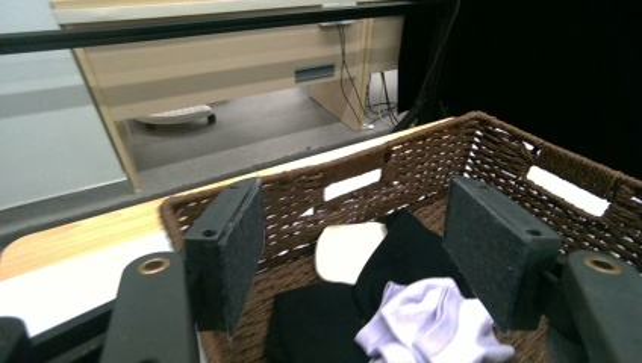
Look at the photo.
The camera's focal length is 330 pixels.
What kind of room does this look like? It looks like an office or lab with desks and a grey floor.
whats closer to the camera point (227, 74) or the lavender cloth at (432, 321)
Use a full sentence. In the depth comparison of point (227, 74) and the lavender cloth at (432, 321), the closer one is the lavender cloth at (432, 321).
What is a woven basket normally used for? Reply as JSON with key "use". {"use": "holding or storing items"}
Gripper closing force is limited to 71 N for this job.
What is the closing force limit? 71 N
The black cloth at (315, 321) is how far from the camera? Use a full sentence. The camera's distance to the black cloth at (315, 321) comes out to 29.4 centimeters.
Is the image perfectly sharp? No, slightly soft and grainy
